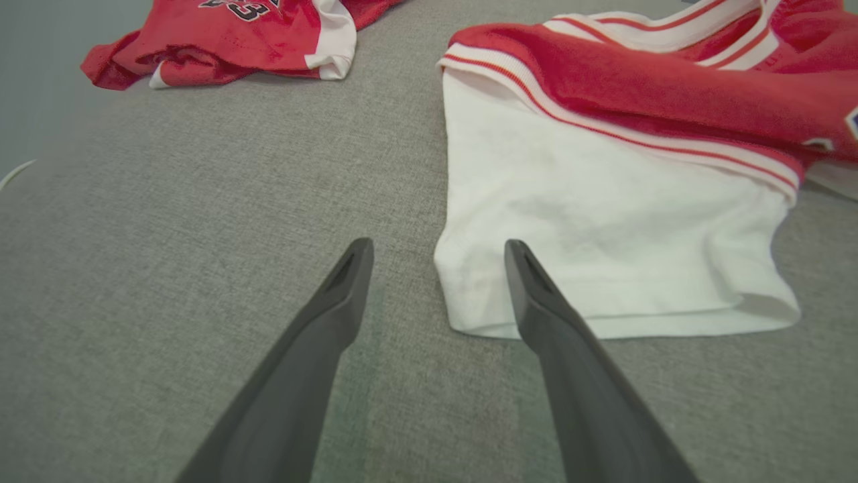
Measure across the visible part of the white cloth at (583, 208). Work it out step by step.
Real size ~ 12.7 cm
Edges: (448, 202), (783, 217)
Size in the image = sqrt((783 - 448)**2 + (217 - 202)**2) = 335 px
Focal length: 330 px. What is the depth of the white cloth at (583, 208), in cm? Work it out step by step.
Depth = focal length * real size / size in the image = 330 * 12.7 / 335 = 12.5 cm
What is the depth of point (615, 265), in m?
0.118
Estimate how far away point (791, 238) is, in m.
0.126
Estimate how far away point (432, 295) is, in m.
0.120
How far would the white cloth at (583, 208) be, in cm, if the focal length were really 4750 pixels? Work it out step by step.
Depth = focal length * real size / size in the image = 4750 * 12.7 / 335 = 180.1 cm
